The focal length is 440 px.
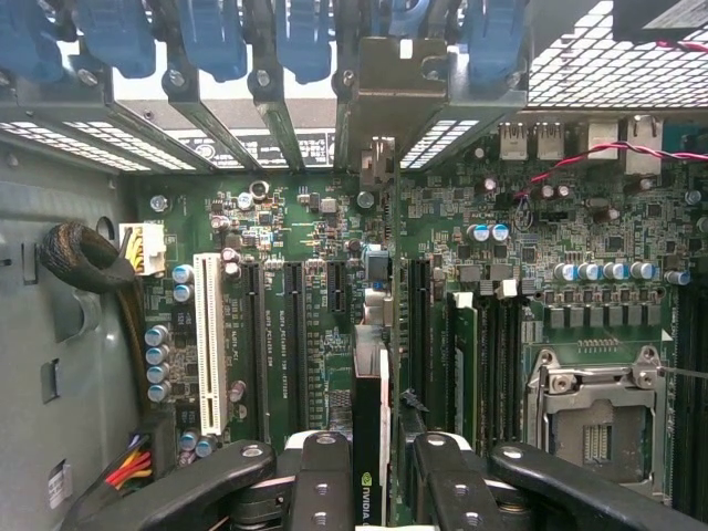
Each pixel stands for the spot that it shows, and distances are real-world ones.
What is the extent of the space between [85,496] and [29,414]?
0.140ft

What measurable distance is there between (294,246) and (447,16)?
0.13 meters

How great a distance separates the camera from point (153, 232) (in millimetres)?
198

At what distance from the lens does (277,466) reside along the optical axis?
9.8cm

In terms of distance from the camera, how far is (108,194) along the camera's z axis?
0.20 metres

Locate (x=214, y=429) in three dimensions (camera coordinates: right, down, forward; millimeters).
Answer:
(-66, 75, 205)

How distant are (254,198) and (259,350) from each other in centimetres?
7.4

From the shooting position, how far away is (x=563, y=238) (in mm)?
221

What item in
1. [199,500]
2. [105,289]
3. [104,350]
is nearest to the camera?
[199,500]

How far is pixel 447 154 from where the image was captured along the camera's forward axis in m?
0.17

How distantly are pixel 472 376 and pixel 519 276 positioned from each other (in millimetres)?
58

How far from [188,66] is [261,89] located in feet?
0.06

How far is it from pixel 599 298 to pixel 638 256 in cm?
3.0

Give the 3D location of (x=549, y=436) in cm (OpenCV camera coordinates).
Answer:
(10.2, 8.6, 22.5)

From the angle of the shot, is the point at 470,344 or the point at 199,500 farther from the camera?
the point at 470,344

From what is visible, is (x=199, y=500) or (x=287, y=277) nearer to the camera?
(x=199, y=500)

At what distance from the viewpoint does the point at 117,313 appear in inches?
8.01

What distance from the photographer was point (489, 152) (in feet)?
0.68

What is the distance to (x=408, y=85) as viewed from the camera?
0.318ft

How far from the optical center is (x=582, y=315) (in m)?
0.22

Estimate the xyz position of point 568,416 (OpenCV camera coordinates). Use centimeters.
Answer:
(11.2, 7.6, 22.5)

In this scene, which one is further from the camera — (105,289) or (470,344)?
(470,344)

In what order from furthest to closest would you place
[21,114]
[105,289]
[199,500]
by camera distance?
[105,289] > [21,114] > [199,500]
